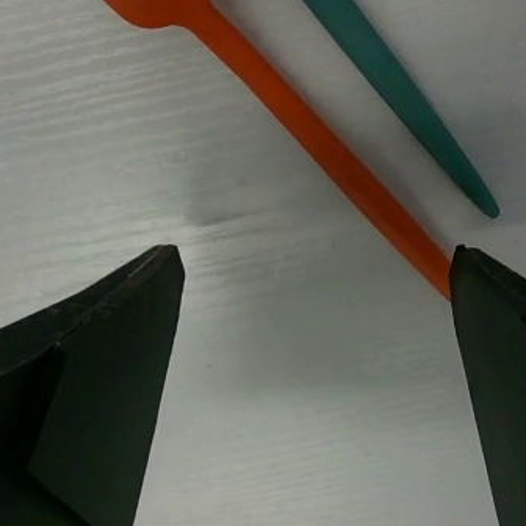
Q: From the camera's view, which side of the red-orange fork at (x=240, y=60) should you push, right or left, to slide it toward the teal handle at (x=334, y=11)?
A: left
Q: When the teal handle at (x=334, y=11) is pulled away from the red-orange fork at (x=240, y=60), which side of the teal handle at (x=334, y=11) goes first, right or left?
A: right
